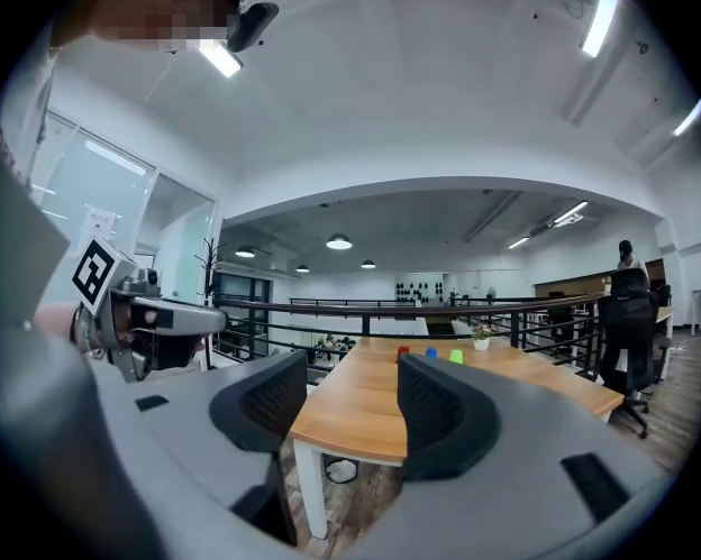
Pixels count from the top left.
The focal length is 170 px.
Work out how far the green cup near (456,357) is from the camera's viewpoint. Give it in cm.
That's 61.9 centimetres.
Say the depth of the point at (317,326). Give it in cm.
About 666.4 centimetres.
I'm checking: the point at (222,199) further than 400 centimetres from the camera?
No.
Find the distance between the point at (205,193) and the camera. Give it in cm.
About 168.9 centimetres.
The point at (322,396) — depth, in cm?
47.2 centimetres.
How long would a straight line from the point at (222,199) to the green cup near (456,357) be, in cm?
Close to 302.3 centimetres.
